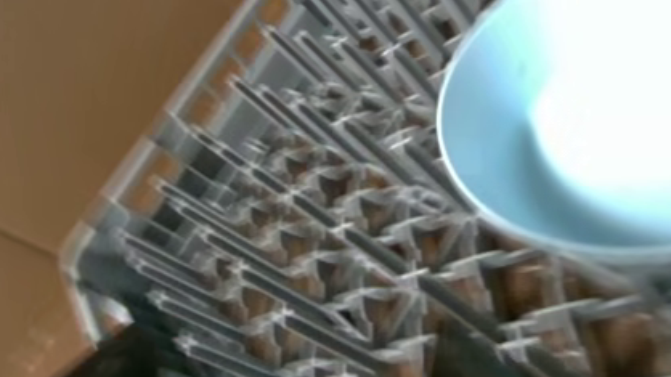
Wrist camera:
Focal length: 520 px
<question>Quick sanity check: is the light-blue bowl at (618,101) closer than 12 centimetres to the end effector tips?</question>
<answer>No</answer>
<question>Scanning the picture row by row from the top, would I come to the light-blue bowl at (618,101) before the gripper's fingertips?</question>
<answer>Yes</answer>
